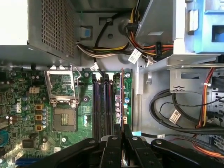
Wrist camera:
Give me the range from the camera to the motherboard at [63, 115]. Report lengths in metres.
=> 0.245 m.
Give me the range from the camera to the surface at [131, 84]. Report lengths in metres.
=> 0.250 m.
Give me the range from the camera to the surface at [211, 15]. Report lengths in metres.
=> 0.085 m.
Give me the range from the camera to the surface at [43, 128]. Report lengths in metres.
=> 0.247 m.
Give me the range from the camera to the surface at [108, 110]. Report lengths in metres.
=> 0.238 m.
